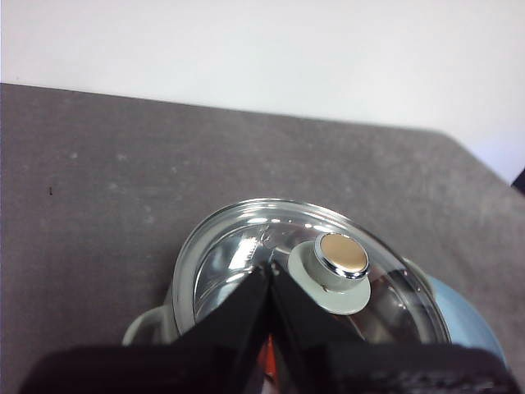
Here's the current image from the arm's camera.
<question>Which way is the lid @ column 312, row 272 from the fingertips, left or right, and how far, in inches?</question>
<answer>right: 1.3in</answer>
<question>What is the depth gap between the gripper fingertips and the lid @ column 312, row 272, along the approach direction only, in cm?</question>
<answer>12.6cm</answer>
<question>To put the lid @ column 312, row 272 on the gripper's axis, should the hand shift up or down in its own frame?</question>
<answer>down</answer>
